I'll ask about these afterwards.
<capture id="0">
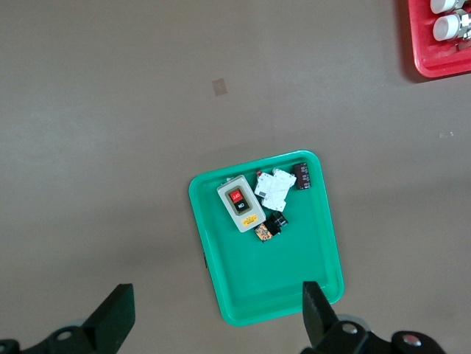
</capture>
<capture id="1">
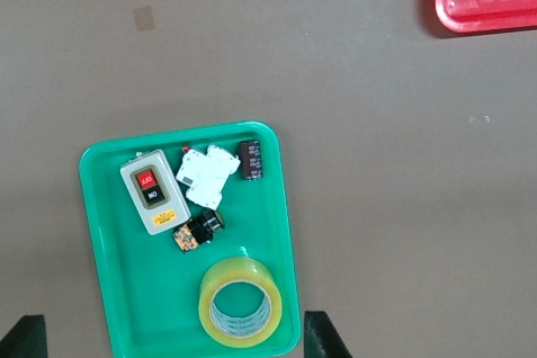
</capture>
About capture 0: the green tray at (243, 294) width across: 26.2 cm
